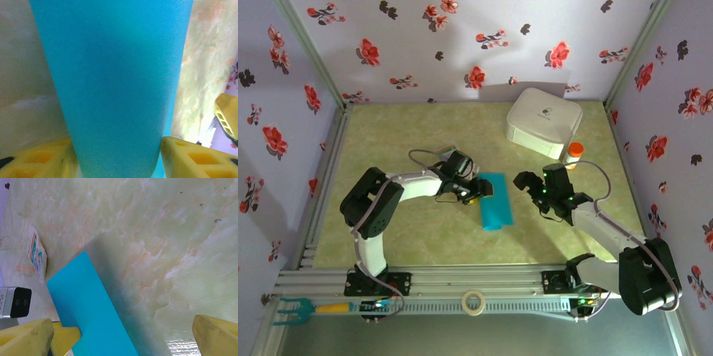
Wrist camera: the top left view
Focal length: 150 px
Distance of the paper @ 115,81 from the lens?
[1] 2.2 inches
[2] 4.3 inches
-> 1
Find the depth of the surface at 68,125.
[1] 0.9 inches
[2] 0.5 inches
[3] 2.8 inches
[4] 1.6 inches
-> 3
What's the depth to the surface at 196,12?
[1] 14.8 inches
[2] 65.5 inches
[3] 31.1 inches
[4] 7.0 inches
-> 4
